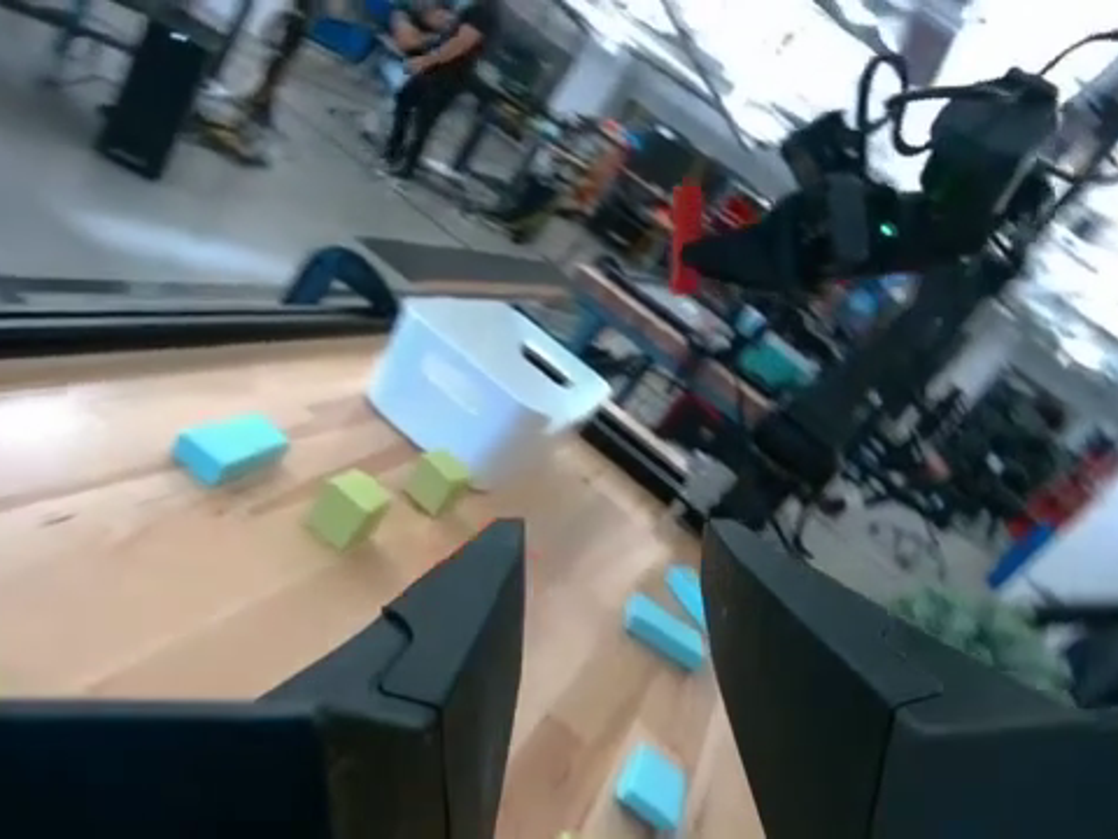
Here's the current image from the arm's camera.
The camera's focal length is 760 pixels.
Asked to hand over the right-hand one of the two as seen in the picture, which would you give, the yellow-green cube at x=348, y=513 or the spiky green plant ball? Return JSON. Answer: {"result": "the spiky green plant ball"}
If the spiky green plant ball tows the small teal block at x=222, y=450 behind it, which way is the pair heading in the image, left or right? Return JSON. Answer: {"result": "right"}
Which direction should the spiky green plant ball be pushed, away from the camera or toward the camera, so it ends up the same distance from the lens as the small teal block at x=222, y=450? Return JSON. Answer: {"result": "toward the camera"}
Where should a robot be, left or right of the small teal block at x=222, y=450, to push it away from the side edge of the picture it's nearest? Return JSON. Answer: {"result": "left"}
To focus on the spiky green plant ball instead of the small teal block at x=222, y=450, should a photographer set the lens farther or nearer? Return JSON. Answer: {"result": "farther"}
